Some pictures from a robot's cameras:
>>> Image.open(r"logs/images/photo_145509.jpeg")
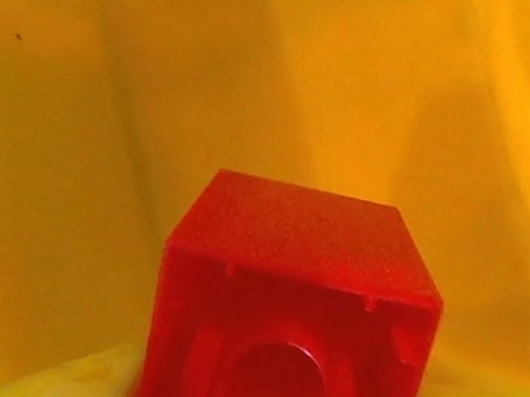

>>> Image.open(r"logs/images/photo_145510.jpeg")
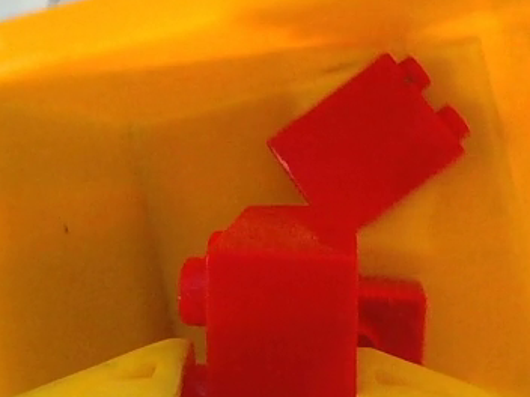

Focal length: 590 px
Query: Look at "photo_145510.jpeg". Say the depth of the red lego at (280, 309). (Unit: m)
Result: approximately 0.078 metres
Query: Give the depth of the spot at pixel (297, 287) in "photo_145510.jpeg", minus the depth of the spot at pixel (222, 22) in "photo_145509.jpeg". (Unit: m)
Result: -0.082 metres
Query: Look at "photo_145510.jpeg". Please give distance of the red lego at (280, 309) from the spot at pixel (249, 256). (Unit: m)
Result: approximately 0.008 metres
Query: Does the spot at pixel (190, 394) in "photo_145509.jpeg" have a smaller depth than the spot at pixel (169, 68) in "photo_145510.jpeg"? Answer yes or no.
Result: yes
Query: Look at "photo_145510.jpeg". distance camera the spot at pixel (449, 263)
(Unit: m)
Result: approximately 0.158 metres
